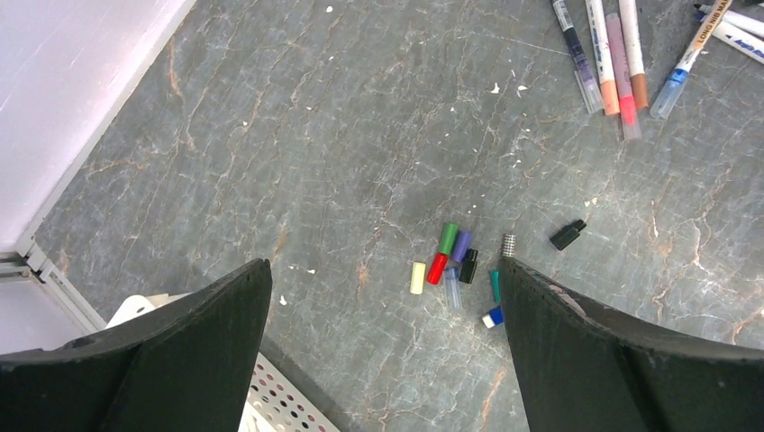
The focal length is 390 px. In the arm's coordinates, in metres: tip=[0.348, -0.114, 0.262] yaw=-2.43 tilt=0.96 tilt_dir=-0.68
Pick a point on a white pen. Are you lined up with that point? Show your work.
White pen: pixel (739, 20)
Spot straight below the gripper: (445, 249)
Gap right in the image ≈ 0.258 m
Gap up in the image ≈ 0.199 m
Image right, in the arm's axes = (cos(yaw), sin(yaw)) = (cos(-2.43), sin(-2.43)) = (-0.757, -0.653)
Image up, in the arm's axes = (-sin(yaw), cos(yaw)) = (0.653, -0.757)
Move = gap right × image right + gap up × image up = 0.258 × (-0.757, -0.653) + 0.199 × (0.653, -0.757) = (-0.065, -0.319) m
New position = tip + move = (0.348, -0.114) + (-0.065, -0.319) = (0.283, -0.433) m
Length of the move = √((-0.065)² + (-0.319)²) = 0.326 m
Lined up (within 0.02 m)? 0.326 ≥ 0.02, so no
